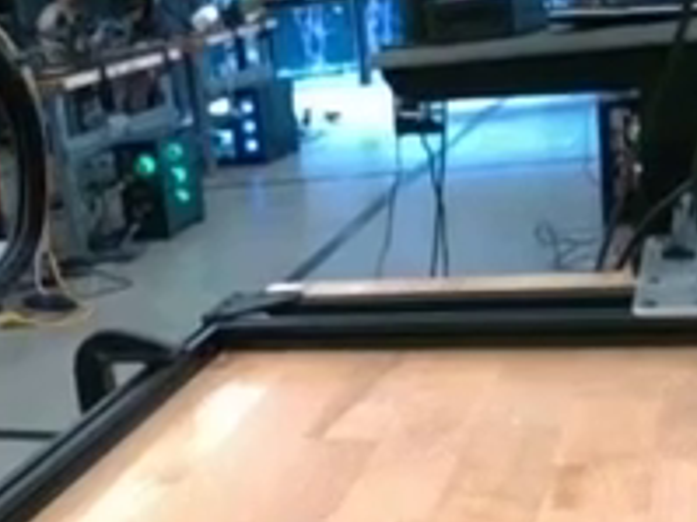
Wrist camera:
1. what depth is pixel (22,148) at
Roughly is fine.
15 cm
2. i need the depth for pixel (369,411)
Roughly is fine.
69 cm
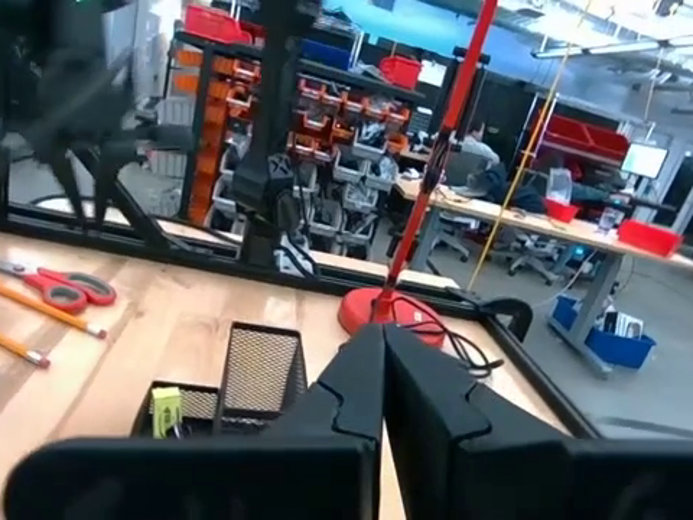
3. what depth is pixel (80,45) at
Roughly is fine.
36 cm
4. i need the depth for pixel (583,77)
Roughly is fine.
474 cm
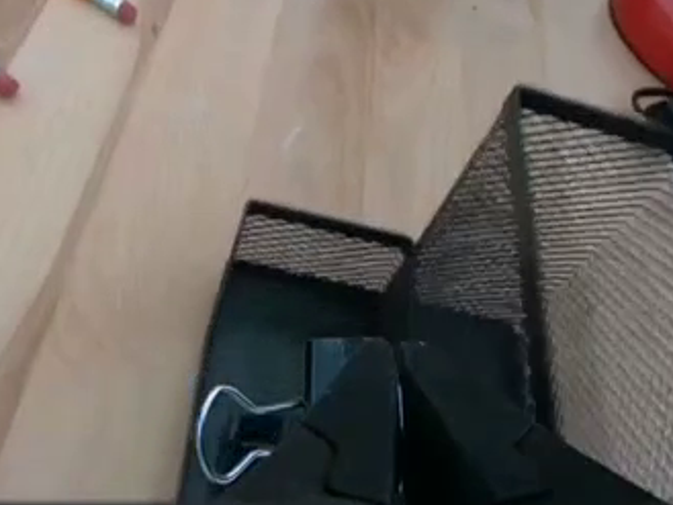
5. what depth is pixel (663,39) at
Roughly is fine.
37 cm
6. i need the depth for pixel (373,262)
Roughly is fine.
21 cm
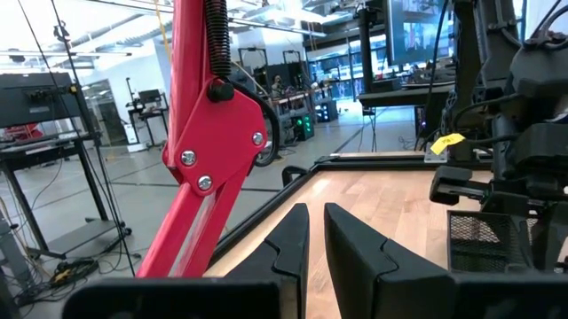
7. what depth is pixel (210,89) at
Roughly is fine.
13 cm
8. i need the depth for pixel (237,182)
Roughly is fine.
15 cm
